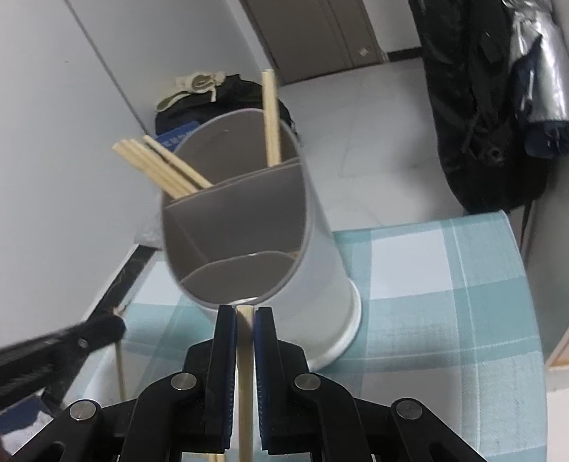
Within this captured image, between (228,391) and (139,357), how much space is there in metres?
0.291

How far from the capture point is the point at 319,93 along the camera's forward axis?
200.4cm

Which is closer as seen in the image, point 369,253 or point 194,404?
point 194,404

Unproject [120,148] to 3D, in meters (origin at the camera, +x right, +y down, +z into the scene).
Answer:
(-0.114, -0.059, 0.205)

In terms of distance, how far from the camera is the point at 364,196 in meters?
1.067

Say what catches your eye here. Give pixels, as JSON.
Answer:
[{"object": "umbrella", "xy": [541, 60]}]

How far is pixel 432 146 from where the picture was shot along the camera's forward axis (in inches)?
44.83

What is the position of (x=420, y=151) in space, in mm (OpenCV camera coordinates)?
(517, -294, 1141)

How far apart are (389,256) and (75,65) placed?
127.8 cm

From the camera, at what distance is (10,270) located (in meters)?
0.739

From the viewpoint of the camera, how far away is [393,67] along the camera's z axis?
6.404ft

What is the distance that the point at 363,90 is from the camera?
5.866 feet

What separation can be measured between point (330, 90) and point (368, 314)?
6.463ft

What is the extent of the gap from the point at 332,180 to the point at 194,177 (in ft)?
3.323

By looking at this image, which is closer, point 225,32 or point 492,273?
point 492,273

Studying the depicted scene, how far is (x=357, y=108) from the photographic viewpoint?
1.622m

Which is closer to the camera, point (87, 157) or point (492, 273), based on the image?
point (492, 273)

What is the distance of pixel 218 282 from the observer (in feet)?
0.666
